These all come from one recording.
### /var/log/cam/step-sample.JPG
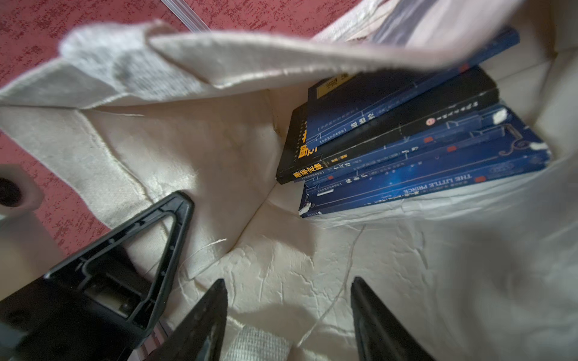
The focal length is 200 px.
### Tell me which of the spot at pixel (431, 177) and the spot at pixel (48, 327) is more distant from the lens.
the spot at pixel (431, 177)

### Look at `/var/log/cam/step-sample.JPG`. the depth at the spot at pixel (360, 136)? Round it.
~21 centimeters

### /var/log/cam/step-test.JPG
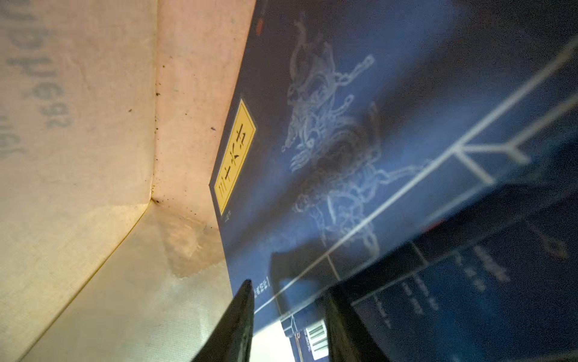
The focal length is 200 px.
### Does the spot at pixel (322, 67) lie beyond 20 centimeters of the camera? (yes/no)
no

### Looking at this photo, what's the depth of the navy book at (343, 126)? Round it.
~7 centimeters

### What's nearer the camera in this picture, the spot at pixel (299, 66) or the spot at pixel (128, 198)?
the spot at pixel (299, 66)

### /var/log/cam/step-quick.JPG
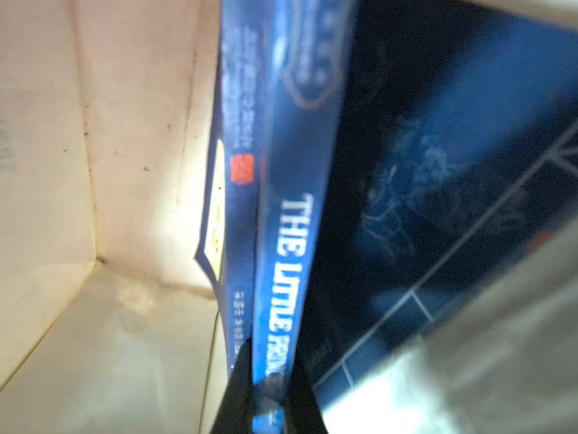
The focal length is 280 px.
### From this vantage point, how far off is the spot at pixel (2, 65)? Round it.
~11 centimeters

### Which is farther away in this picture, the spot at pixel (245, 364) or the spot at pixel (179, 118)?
the spot at pixel (179, 118)

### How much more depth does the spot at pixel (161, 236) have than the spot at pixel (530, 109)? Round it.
~16 centimeters

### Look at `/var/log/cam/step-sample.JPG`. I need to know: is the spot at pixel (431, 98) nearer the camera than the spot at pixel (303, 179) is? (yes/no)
yes

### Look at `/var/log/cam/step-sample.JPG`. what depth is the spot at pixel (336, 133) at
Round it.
~23 centimeters

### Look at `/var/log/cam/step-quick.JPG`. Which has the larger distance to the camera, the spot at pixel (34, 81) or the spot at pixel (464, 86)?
the spot at pixel (34, 81)

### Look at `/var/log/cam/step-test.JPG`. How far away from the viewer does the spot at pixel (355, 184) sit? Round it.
~7 centimeters

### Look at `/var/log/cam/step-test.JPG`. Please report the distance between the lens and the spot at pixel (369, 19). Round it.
~6 centimeters

